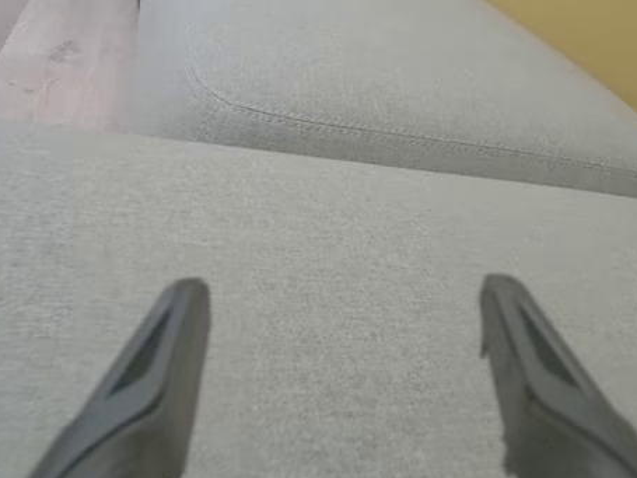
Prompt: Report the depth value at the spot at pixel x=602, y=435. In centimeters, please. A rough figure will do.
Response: Around 7 cm.

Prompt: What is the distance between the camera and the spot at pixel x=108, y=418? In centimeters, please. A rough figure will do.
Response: It's roughly 8 cm from the lens.

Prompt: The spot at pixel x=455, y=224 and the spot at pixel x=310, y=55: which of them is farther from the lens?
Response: The spot at pixel x=310, y=55.

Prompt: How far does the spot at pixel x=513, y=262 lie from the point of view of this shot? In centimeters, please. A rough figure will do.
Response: 32 cm.

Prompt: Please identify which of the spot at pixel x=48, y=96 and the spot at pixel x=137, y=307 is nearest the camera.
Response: The spot at pixel x=137, y=307 is closest.

